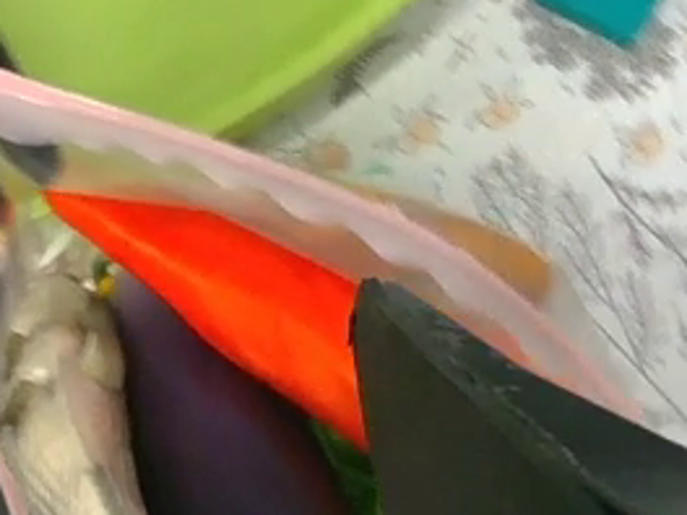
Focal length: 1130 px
camera range gap point column 412, row 188 over the grey fish located at column 76, row 422: 26.7 cm
point column 225, row 292 camera distance: 23.3 cm
farther object (point column 506, row 383 | point column 581, row 178): point column 581, row 178
Euclidean point column 284, row 505–the grey fish located at column 76, row 422: 4.8 cm
point column 284, row 505 z-depth: 24.6 cm
